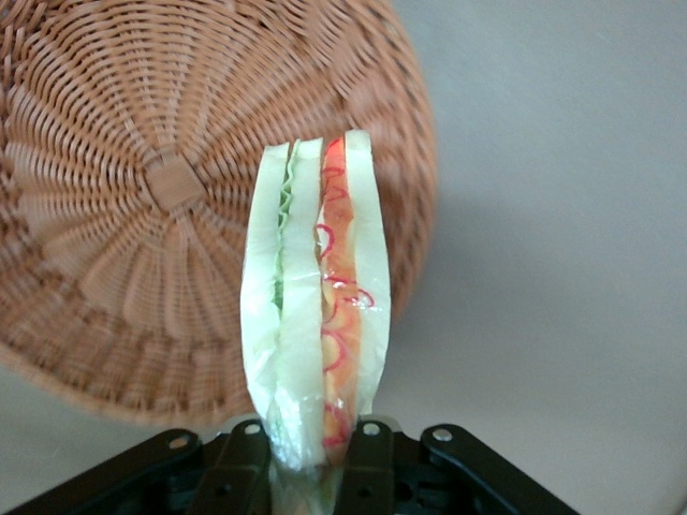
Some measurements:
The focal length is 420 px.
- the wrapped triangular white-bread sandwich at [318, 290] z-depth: 5.2 in
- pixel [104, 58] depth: 9.2 in
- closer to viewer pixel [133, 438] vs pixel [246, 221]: pixel [246, 221]
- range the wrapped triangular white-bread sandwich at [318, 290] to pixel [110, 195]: 7.4 in
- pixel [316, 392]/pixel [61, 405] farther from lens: pixel [61, 405]
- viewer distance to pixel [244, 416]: 5.0 in
